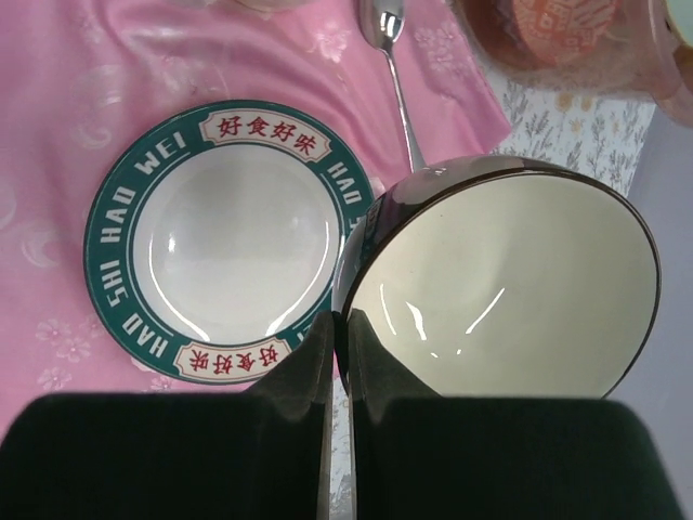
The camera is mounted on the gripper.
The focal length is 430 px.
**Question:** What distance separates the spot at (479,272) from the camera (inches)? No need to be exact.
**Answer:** Maybe 7 inches.

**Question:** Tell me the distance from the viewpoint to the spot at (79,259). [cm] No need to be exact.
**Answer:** Estimated at 25 centimetres.

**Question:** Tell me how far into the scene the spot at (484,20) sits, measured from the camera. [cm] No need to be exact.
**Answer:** About 33 centimetres from the camera.

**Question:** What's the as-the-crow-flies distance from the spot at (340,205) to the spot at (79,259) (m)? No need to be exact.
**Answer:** ~0.18 metres

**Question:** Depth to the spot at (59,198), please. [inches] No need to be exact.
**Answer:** 9 inches.

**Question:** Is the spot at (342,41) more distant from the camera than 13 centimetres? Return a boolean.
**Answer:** True

